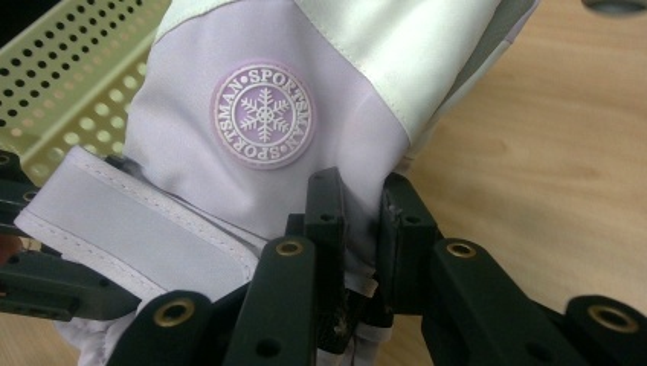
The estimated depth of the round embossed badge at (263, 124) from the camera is 92 mm.
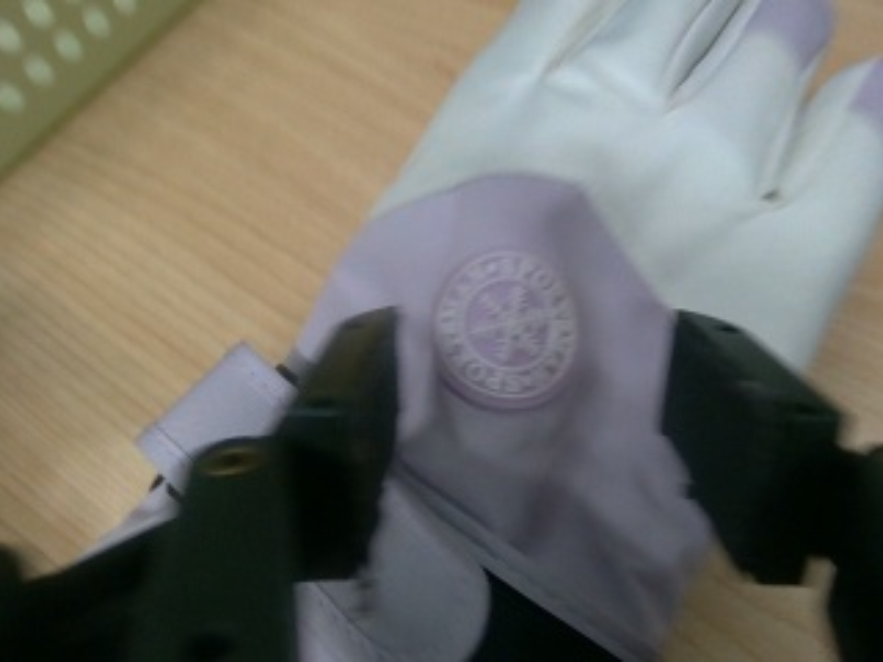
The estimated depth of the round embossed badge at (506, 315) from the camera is 108 mm.
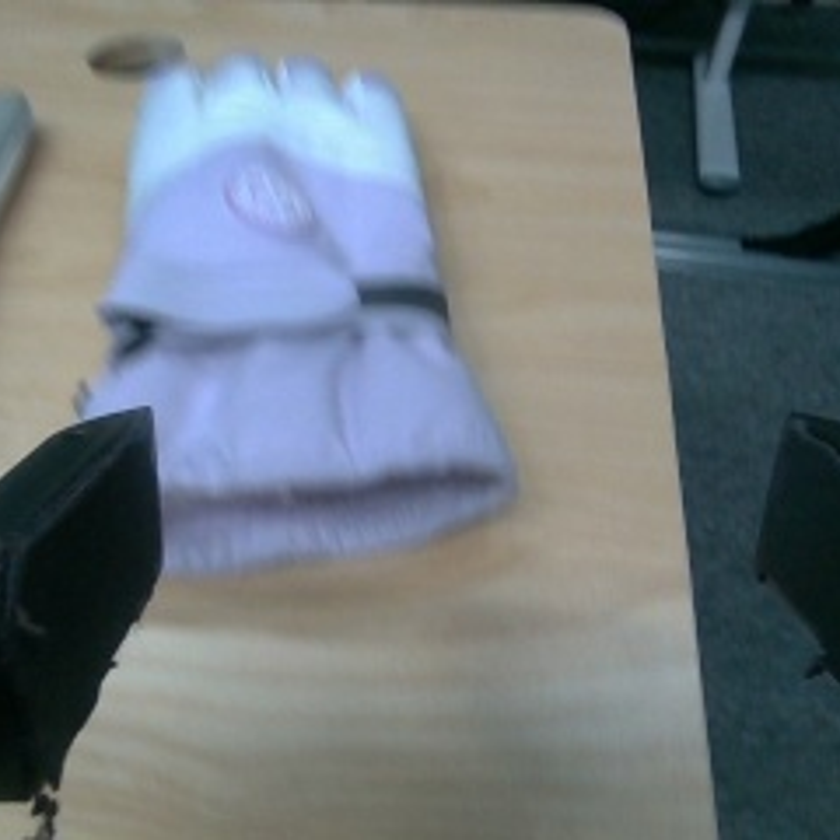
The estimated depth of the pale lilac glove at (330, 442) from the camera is 179 mm.
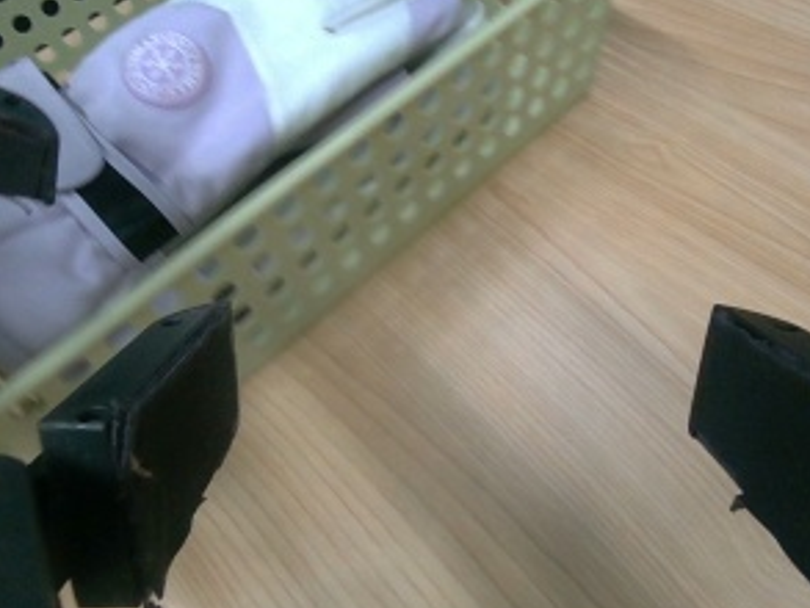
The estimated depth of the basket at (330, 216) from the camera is 199 mm.
